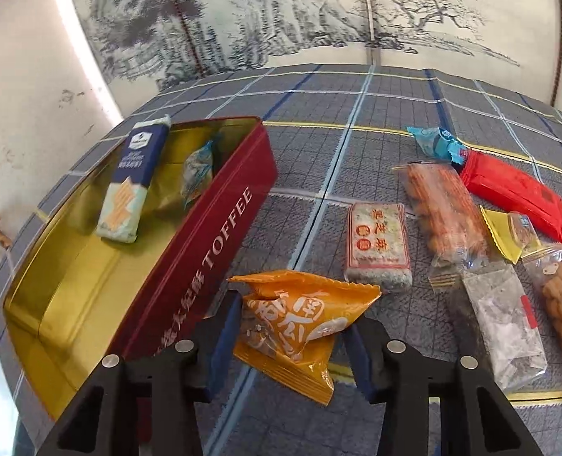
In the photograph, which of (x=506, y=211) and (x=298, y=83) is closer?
(x=506, y=211)

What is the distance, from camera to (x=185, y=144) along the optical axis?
0.231m

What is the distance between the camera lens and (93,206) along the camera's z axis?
214 mm

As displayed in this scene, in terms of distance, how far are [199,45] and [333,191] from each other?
700 millimetres

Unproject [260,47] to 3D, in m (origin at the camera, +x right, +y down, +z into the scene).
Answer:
(-0.059, -0.479, 0.556)

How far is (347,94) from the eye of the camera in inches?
12.03

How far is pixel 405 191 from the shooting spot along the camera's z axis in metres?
0.171

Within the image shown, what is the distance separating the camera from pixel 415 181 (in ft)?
0.504

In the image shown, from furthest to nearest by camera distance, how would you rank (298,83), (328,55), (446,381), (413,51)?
(328,55) → (413,51) → (298,83) → (446,381)

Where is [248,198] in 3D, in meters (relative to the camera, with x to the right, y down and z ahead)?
(-0.021, -0.020, 0.170)

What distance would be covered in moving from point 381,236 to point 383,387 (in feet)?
0.257

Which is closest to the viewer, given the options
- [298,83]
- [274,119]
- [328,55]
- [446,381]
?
[446,381]

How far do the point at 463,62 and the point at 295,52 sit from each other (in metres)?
0.418

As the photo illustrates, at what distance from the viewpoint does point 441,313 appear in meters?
0.110

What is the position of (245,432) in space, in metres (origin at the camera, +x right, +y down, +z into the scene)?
(-0.018, 0.098, 0.093)

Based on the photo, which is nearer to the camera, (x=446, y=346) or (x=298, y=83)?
(x=446, y=346)

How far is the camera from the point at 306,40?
509 mm

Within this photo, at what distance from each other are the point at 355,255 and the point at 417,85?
1.129ft

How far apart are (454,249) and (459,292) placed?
29 millimetres

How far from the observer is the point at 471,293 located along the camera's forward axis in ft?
0.289

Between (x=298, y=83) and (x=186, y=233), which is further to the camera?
(x=298, y=83)

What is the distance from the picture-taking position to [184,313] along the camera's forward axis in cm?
12.1

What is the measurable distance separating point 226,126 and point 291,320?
168mm
